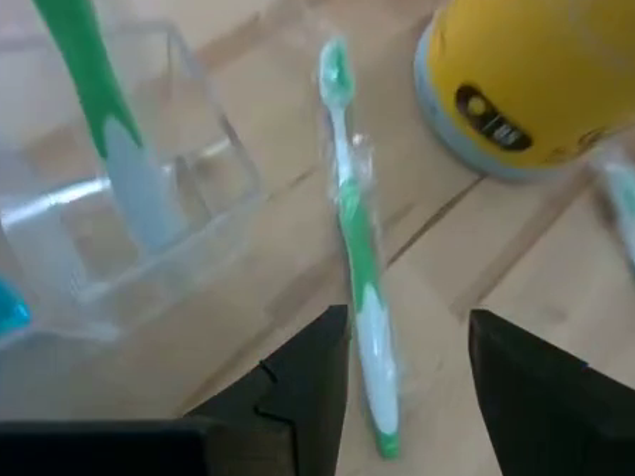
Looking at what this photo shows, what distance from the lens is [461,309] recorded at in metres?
0.212

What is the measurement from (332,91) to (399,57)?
0.047 metres

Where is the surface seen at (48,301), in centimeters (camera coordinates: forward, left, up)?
(18.0, 9.9, -2.4)

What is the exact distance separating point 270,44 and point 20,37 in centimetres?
10.2

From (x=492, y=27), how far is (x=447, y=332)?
0.131m

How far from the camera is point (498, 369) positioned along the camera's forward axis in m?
0.084

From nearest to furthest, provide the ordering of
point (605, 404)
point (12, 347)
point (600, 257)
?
point (605, 404), point (12, 347), point (600, 257)

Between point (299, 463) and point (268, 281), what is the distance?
0.136 meters

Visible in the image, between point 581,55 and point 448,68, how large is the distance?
0.064 metres

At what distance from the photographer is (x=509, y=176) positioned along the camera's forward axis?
22.7 centimetres

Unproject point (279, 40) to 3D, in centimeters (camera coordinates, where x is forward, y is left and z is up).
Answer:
(22.7, 1.8, 9.6)

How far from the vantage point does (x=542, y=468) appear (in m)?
0.067

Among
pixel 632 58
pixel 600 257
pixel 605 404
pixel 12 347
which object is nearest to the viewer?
pixel 605 404

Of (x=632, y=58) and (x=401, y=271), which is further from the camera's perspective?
(x=401, y=271)

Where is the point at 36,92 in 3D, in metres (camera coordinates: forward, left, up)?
(0.198, 0.112, 0.058)

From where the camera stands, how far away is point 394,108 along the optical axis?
23.2 cm

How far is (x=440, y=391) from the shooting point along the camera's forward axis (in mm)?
200

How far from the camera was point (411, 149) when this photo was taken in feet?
0.748

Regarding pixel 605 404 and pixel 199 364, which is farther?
pixel 199 364

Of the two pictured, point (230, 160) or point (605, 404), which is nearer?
point (605, 404)

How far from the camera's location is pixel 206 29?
22.1 centimetres

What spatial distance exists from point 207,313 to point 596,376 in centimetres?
15.1

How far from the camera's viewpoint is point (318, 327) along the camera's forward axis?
9.4 centimetres
